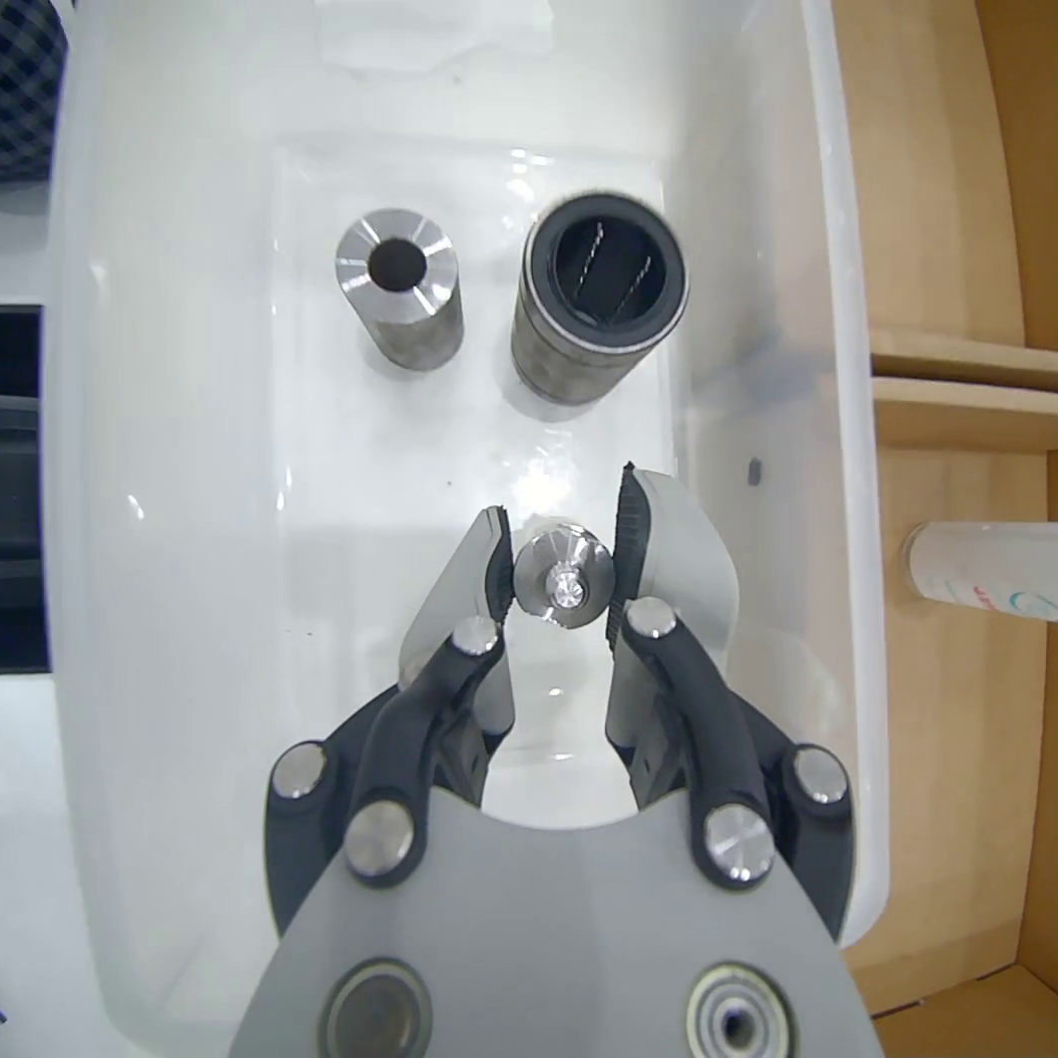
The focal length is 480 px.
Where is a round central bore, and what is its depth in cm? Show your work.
Location: (397, 270)
Endpoints: (367, 264), (427, 264)
Apparent size = 427 − 367 = 60 px
Physical size ≈ 1.9 cm
Depth = focal length × physical size / apparent size = 480 × 1.9 / 60 = 15.2 cm
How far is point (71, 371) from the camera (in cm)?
9.7
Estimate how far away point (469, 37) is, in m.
0.153
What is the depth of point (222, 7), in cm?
13.0
